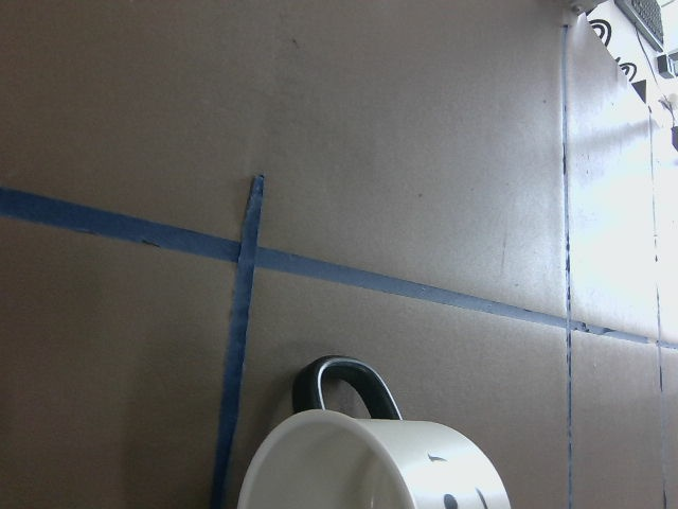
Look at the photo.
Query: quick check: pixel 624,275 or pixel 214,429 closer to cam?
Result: pixel 214,429
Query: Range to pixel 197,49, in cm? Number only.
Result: 22.0
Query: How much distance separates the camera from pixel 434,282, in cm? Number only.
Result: 33.8
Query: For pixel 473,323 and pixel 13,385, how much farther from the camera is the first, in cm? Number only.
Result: 21.1
